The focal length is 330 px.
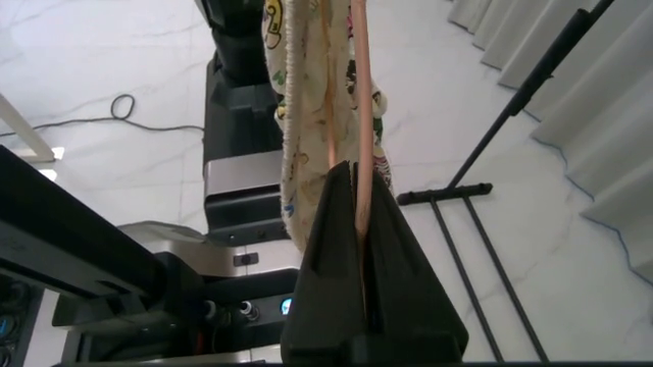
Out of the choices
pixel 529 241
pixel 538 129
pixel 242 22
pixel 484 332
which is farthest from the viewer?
pixel 538 129

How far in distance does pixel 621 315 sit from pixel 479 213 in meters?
0.549

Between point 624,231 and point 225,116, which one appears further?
point 624,231

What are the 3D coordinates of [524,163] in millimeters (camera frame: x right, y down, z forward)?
(871, -91, 1417)

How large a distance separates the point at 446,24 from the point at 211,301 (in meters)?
2.098

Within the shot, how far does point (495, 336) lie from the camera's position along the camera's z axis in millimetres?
1018

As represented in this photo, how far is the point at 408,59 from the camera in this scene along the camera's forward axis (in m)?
1.718

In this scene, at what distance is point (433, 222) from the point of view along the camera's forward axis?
120.8cm

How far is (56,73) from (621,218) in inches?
92.75

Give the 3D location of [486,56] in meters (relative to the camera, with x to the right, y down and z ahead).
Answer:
(0.869, -0.687, 1.751)

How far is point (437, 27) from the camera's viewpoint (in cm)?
192.0

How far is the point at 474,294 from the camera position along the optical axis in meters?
1.078

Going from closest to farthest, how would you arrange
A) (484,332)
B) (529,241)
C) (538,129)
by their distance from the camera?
(484,332), (529,241), (538,129)

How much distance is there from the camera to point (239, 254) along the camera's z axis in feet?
1.190

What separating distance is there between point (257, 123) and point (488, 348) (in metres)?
0.998

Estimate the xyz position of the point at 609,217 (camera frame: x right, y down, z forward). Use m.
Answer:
(1.088, 0.126, 1.237)

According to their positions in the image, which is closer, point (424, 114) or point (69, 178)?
point (69, 178)

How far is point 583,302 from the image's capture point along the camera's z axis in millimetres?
1107

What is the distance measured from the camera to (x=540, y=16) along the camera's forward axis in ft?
4.708

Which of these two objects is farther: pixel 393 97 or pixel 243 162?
pixel 393 97

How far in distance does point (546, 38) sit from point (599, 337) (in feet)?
4.015

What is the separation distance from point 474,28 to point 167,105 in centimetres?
169.3

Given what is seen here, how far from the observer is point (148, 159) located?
1.189 m
